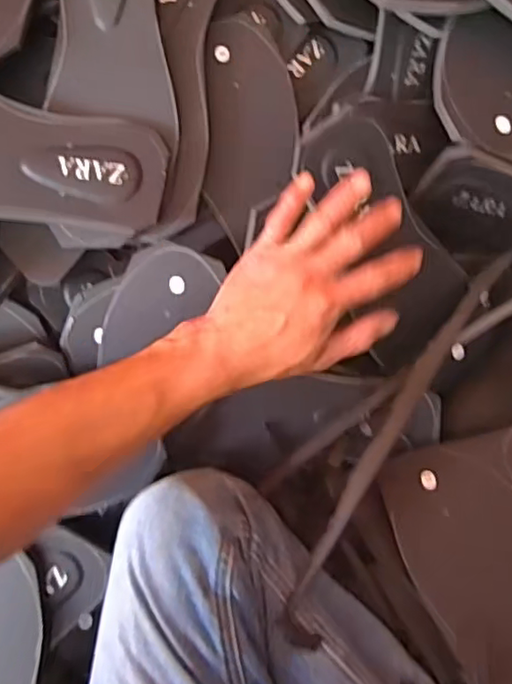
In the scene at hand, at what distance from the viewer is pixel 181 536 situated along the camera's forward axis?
0.421 meters

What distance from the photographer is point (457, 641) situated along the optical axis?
427mm

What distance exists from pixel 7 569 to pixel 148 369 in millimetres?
212

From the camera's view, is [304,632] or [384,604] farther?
[384,604]

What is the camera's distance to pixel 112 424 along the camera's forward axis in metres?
0.352

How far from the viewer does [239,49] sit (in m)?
0.453

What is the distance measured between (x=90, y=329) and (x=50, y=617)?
0.224 metres

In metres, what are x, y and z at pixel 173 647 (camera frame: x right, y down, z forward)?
(-0.053, 0.194, 0.408)

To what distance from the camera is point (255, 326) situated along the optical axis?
0.378 meters

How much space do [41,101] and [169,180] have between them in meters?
0.109

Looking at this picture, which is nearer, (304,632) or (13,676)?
(304,632)

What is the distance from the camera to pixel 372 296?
0.380 metres

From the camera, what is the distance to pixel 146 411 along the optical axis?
0.360 meters

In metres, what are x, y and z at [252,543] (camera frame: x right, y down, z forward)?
(-0.002, 0.139, 0.435)

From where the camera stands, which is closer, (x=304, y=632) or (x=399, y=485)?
(x=304, y=632)

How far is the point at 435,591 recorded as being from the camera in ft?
1.448

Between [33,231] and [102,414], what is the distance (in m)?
0.179

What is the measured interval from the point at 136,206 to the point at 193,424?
0.580 feet

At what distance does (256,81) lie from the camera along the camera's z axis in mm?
462

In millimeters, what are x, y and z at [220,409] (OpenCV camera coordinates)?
(-28, 50, 484)

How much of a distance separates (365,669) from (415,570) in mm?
79
